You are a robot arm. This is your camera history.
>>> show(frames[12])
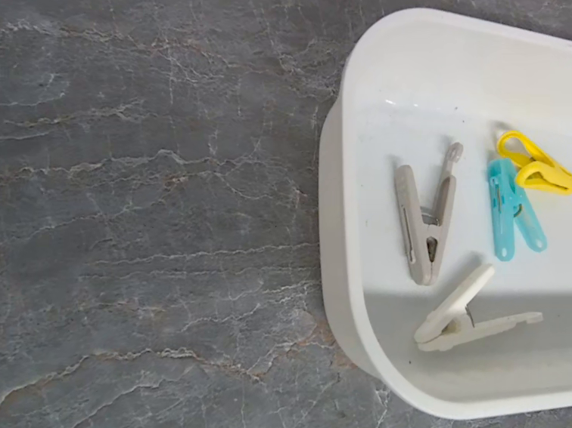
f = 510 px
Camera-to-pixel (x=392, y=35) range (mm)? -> 217 millimetres
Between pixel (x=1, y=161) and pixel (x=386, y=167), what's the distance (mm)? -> 176 millimetres
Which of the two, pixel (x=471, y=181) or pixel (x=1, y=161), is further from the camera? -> pixel (x=471, y=181)
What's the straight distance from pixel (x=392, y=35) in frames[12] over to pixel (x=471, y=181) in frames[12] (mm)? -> 106 millimetres
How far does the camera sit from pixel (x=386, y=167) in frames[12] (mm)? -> 268 millimetres
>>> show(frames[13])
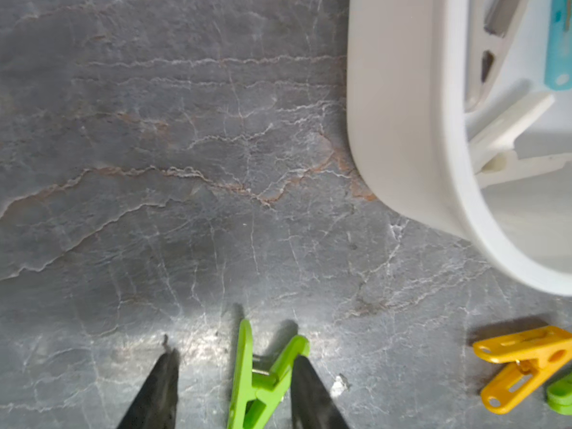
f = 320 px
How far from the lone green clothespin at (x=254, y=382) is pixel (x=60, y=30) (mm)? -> 144 millimetres
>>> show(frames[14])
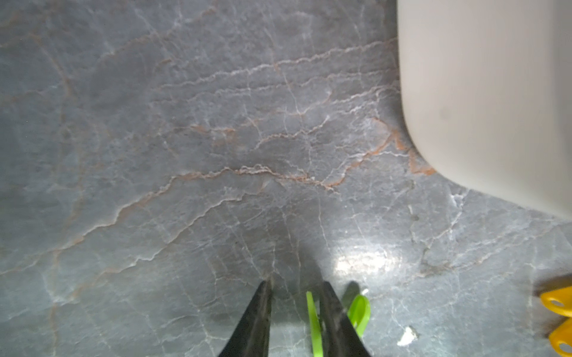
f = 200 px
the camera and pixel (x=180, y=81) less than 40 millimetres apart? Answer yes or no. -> no
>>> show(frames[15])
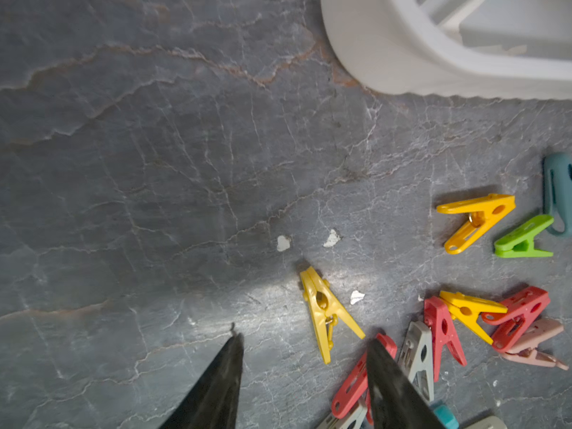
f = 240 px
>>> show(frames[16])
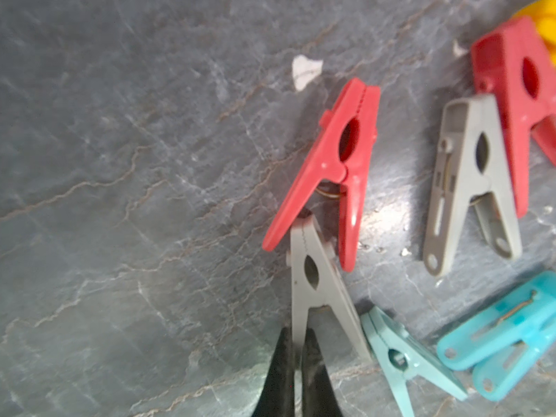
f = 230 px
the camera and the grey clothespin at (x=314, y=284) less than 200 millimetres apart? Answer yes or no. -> yes
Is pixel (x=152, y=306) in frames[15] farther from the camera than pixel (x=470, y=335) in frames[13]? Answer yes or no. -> no
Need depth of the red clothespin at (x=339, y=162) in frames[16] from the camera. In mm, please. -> 67 millimetres
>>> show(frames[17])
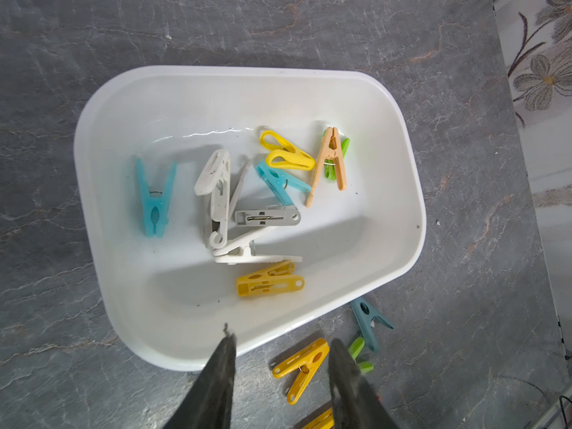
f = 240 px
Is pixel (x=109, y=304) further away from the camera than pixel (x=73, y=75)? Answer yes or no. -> no
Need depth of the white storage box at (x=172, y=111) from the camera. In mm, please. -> 166 millimetres
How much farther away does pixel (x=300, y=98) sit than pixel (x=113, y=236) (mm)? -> 71 millimetres
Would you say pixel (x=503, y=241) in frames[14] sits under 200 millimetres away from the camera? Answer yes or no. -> yes
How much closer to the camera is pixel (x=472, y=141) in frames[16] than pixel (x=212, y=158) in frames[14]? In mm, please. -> 23 millimetres
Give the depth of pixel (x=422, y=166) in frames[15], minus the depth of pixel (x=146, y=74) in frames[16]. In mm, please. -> 74 millimetres
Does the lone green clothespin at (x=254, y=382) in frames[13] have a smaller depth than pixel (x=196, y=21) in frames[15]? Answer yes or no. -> no
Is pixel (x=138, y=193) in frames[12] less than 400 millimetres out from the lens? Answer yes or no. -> yes
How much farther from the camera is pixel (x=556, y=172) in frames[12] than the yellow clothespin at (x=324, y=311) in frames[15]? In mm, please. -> 143 millimetres
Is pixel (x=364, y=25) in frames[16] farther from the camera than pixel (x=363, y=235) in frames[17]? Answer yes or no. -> no
